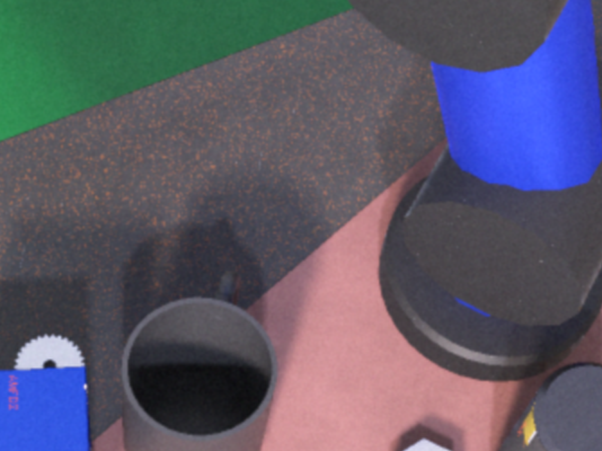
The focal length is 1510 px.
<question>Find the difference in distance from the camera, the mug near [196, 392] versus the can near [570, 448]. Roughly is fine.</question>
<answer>approx. 12 centimeters</answer>
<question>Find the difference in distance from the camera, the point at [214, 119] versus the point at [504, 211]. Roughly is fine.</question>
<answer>approx. 22 centimeters</answer>
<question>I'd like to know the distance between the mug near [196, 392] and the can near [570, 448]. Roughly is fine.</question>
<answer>approx. 24 centimeters</answer>
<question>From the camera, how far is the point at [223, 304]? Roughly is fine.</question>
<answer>approx. 83 centimeters</answer>
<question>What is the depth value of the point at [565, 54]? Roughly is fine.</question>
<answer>approx. 72 centimeters</answer>
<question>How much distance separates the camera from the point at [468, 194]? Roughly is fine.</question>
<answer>approx. 79 centimeters</answer>
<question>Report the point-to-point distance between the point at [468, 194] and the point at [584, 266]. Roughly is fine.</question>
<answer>approx. 7 centimeters</answer>
